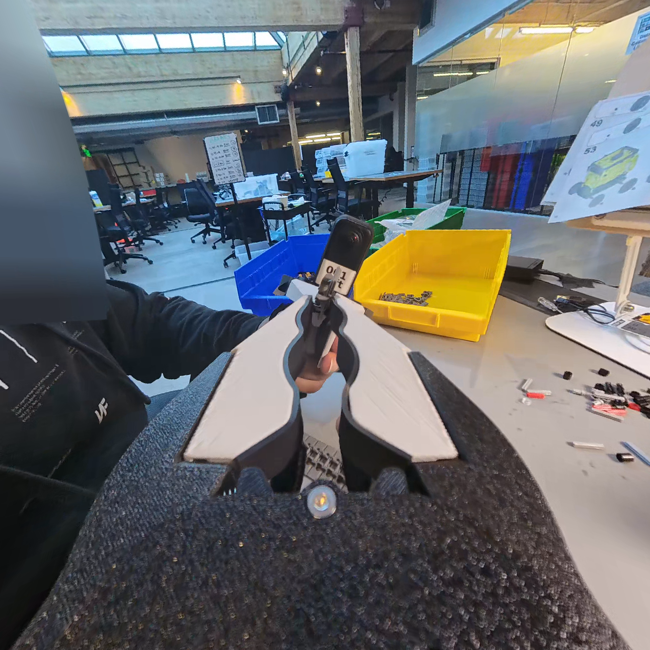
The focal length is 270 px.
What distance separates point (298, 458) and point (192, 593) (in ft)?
0.82

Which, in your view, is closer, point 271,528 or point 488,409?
point 271,528

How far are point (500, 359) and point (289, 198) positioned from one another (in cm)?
239.5

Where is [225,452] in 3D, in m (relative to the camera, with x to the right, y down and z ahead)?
(-0.023, 0.030, 0.064)

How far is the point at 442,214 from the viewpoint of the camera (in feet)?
2.25

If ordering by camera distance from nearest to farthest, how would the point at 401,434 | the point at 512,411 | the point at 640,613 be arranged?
the point at 401,434
the point at 640,613
the point at 512,411

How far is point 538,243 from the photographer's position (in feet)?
9.87

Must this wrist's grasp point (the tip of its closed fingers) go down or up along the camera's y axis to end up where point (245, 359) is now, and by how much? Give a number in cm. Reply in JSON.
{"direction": "down", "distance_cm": 2.6}

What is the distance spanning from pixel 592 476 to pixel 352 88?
18.575 feet

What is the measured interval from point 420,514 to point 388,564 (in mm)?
10

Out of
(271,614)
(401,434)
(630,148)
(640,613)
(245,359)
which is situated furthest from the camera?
(630,148)

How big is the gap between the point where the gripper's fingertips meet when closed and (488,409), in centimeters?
26.2

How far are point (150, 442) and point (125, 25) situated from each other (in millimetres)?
5413

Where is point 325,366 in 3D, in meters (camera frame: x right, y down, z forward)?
(0.001, 0.036, 0.235)

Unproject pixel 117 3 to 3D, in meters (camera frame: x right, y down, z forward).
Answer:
(-2.434, -3.774, 3.202)

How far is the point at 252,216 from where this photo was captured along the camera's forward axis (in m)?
2.91

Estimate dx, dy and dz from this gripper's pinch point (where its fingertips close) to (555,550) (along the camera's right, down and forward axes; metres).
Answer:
(0.041, 0.055, -0.104)

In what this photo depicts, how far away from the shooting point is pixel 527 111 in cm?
357.5

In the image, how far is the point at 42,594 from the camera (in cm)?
16.0

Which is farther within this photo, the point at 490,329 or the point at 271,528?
the point at 490,329

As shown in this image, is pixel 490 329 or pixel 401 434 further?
pixel 490 329

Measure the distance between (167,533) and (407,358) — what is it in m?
0.08

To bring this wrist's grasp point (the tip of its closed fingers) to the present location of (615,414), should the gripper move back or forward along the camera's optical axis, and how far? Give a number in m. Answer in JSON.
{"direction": "forward", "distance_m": 0.125}

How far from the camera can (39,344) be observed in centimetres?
23.4

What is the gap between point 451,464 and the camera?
62mm

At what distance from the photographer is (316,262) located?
0.76 metres

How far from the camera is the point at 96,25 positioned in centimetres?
322.5
